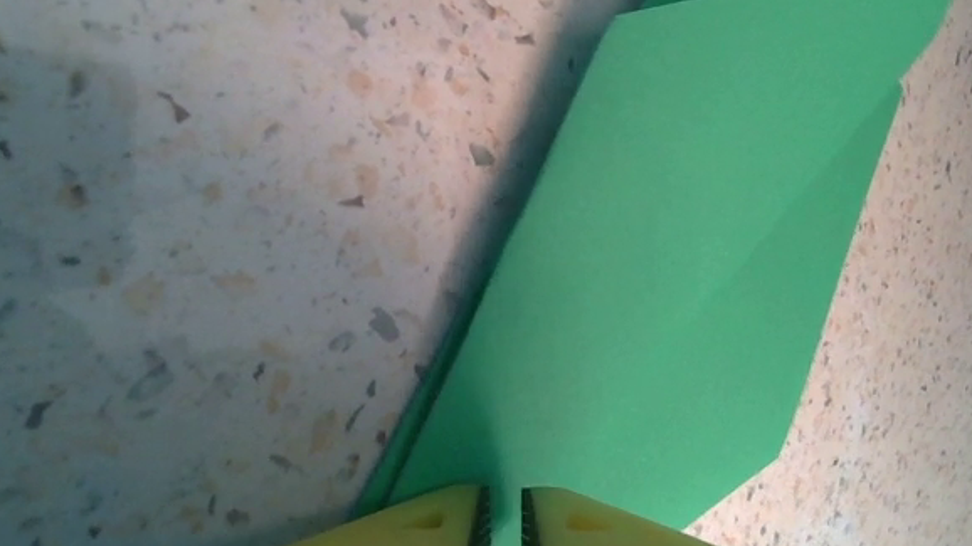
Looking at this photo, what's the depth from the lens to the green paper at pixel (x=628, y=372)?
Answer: 109 mm
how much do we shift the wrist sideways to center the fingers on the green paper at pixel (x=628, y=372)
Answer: 20 mm to the right
